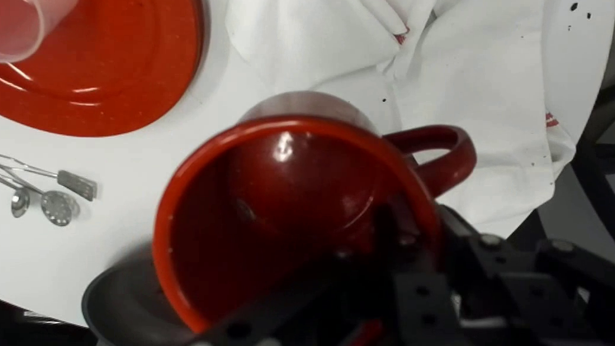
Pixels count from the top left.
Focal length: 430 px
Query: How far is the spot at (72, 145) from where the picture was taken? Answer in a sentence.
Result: Seen from the camera, the spot at (72, 145) lies at a depth of 50.6 cm.
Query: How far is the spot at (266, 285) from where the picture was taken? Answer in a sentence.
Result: Seen from the camera, the spot at (266, 285) lies at a depth of 20.5 cm.
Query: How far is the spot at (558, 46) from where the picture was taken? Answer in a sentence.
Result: Seen from the camera, the spot at (558, 46) lies at a depth of 41.3 cm.
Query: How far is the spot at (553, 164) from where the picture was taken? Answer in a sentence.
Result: Seen from the camera, the spot at (553, 164) lies at a depth of 45.6 cm.
